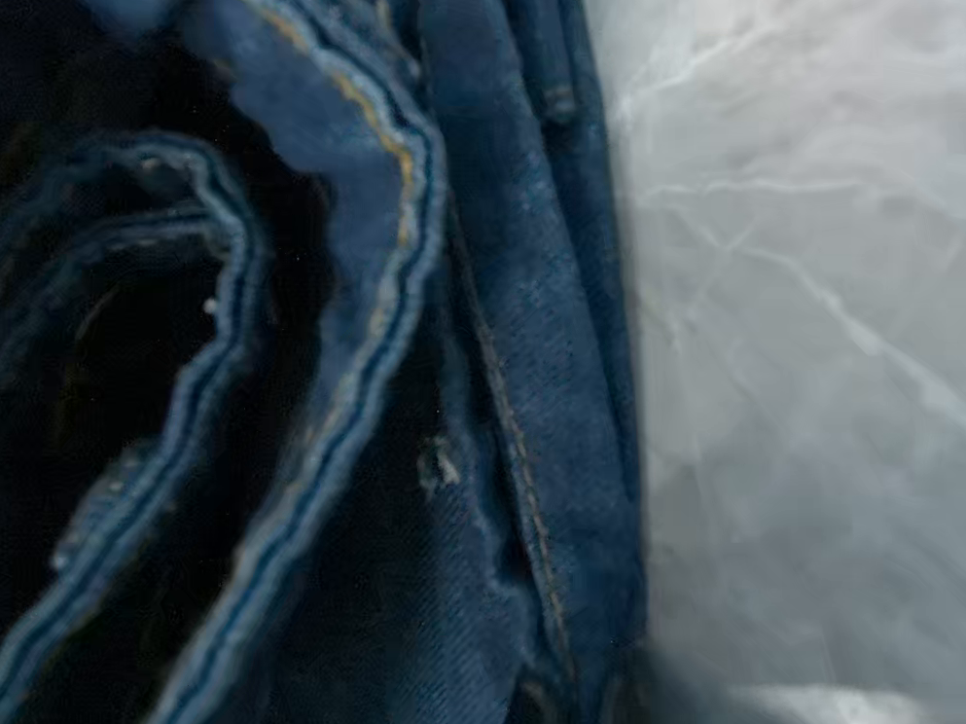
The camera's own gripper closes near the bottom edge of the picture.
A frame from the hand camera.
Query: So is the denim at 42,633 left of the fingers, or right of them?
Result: left
